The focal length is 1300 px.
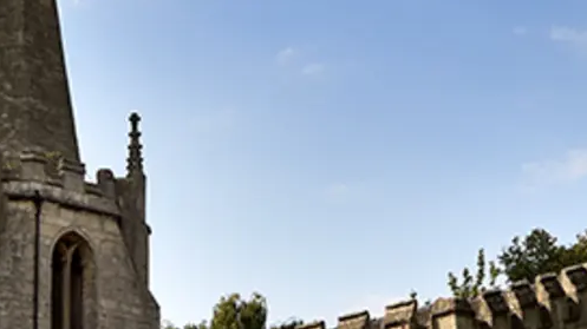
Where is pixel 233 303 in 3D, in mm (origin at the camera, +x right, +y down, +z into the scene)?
(-1818, 4178, 39076)

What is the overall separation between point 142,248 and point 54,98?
4028 mm

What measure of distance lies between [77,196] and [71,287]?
6.57 ft

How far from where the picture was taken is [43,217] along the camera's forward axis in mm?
27710

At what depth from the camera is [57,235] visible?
27894 mm

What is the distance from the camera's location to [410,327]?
52.3ft

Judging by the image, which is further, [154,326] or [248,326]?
[248,326]

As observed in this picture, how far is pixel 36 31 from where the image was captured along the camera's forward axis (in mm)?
30165

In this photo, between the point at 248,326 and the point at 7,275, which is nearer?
the point at 7,275

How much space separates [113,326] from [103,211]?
2565 millimetres

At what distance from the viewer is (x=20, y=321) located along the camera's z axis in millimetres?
26648

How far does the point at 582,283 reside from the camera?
17.2m

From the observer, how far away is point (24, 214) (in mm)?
27470

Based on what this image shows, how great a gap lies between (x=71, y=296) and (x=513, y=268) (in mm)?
13296

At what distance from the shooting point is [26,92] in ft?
96.1

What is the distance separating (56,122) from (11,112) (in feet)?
3.85

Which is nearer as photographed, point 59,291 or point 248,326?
point 59,291

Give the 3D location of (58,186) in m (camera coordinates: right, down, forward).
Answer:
(-5.15, 0.49, 28.26)

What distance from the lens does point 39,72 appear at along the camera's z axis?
2973 cm

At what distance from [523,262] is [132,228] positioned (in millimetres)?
11821

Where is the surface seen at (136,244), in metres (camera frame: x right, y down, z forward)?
(-3.61, 1.84, 29.75)
